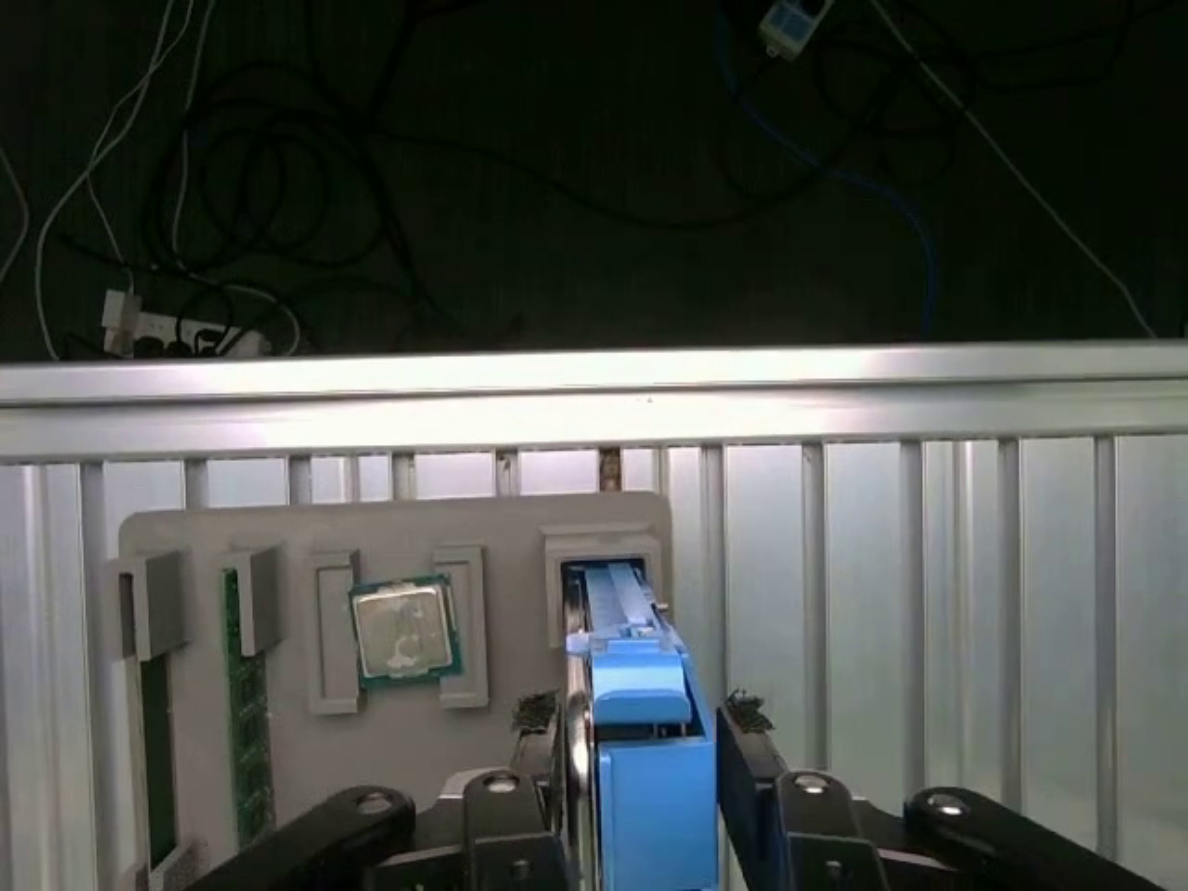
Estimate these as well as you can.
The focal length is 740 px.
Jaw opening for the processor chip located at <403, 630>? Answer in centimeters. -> Approx. 3.6 centimeters.
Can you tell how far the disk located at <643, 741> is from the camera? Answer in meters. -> Approx. 0.129 meters.
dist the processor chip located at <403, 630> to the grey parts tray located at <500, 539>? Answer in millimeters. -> Approx. 47 millimeters.
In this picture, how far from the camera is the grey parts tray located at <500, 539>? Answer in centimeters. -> Approx. 27.7 centimeters.
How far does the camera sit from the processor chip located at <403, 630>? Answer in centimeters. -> Approx. 26.4 centimeters.
